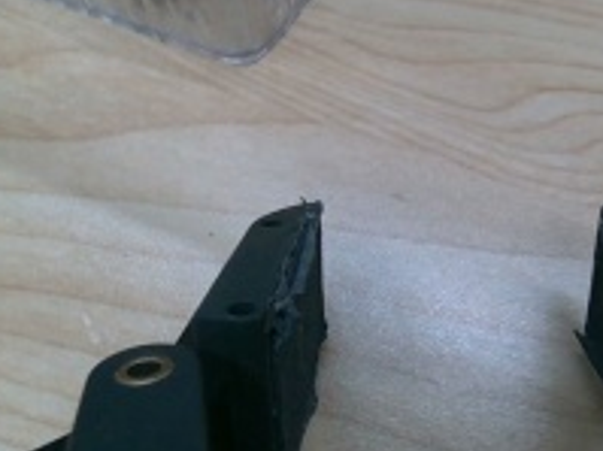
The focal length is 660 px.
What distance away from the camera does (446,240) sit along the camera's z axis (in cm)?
11.5

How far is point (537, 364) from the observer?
0.336ft

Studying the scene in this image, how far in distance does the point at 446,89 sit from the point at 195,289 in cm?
6.3

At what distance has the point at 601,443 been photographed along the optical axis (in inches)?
3.74

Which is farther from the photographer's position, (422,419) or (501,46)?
(501,46)

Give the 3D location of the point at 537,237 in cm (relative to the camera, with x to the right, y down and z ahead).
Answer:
(4.2, 0.2, 11.4)

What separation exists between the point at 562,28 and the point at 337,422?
0.096 metres

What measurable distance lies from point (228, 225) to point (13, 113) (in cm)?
5.2

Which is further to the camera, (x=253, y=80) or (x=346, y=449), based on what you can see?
(x=253, y=80)

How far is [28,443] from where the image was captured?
0.351ft

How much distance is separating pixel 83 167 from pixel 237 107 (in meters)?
0.031

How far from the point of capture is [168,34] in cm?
14.3

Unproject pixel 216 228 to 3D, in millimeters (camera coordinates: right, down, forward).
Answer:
(-15, 1, 122)

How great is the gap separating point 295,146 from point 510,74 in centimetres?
4.7

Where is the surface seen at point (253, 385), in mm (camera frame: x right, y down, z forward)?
(-5, 17, 73)

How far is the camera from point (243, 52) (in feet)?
0.453

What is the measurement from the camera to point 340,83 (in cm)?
13.6

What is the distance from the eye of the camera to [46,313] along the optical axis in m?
0.118

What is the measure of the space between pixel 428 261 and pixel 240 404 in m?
0.051

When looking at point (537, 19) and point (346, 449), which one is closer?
point (346, 449)

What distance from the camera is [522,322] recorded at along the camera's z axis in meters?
0.106
